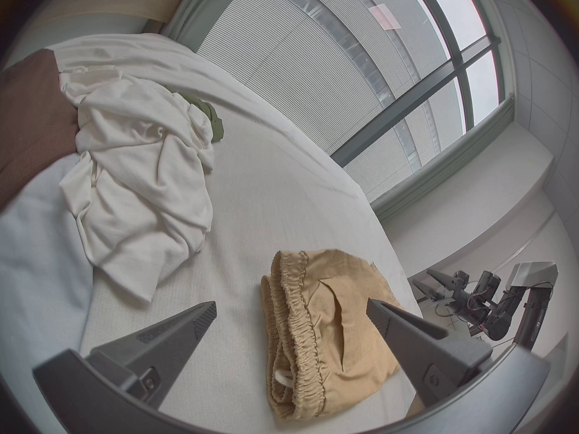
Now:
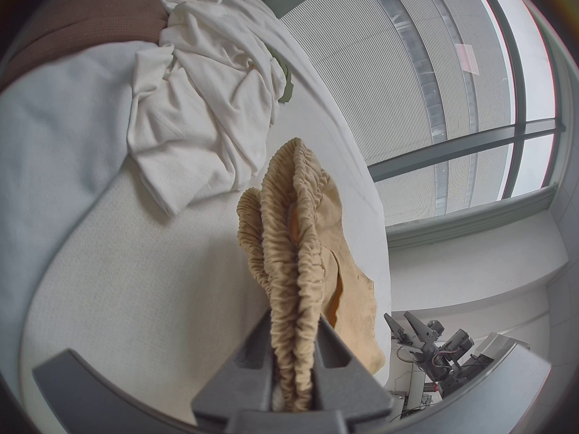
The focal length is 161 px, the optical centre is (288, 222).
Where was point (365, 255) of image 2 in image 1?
[356, 244]
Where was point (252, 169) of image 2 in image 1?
[201, 229]
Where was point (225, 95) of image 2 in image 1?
[148, 178]
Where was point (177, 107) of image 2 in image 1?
[111, 213]
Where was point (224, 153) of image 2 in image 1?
[169, 229]
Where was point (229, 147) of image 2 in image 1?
[171, 222]
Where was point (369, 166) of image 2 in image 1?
[332, 155]
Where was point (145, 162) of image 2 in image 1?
[109, 268]
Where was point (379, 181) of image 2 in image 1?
[347, 164]
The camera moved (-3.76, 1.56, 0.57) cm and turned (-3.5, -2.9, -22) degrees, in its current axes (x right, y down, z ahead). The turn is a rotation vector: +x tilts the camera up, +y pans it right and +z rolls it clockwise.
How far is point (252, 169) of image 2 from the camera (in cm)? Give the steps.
Match in image 1: (201, 229)
Lens distortion: too large to triangulate
Estimated depth ≈ 13.7 cm
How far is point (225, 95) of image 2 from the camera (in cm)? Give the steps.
Match in image 1: (148, 178)
Lens distortion: too large to triangulate
Estimated depth ≈ 9.9 cm
